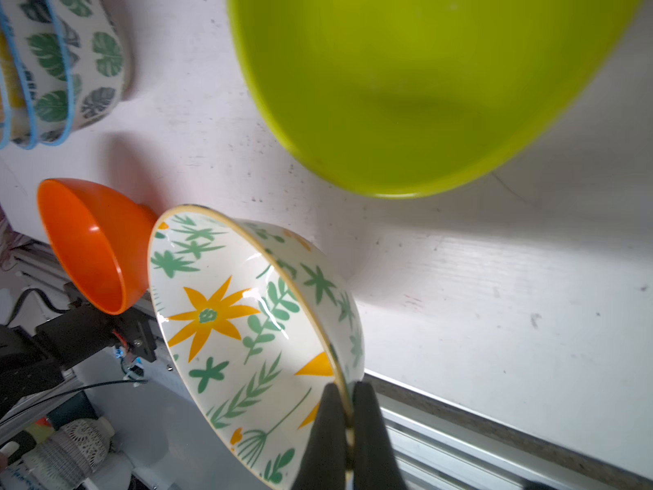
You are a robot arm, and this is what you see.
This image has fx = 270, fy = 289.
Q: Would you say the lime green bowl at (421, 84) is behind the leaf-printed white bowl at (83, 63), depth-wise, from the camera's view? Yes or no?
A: No
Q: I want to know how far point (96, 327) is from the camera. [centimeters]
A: About 37.6 centimeters
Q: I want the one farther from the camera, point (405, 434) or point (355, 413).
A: Point (405, 434)
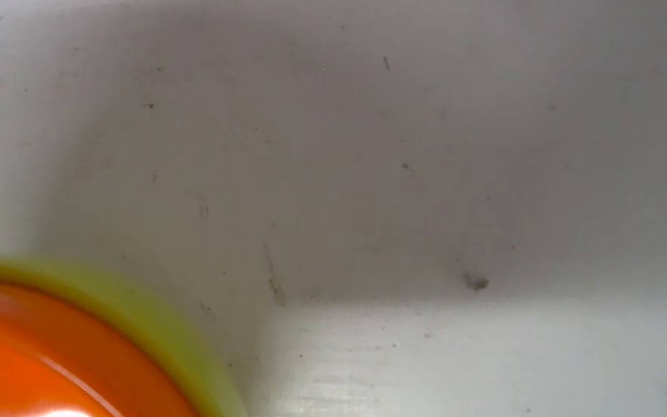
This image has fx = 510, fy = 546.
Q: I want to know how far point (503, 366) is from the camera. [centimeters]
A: About 14.7 centimeters
